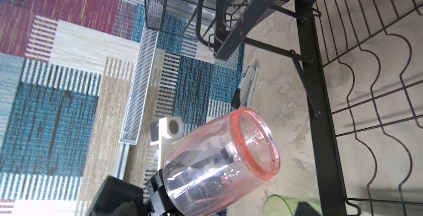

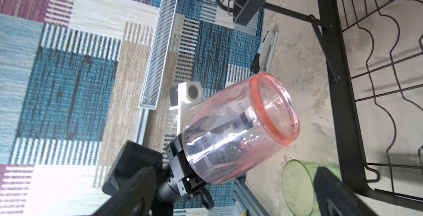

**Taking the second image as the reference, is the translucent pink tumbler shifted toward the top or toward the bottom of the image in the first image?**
toward the bottom

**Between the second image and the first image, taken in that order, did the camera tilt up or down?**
up

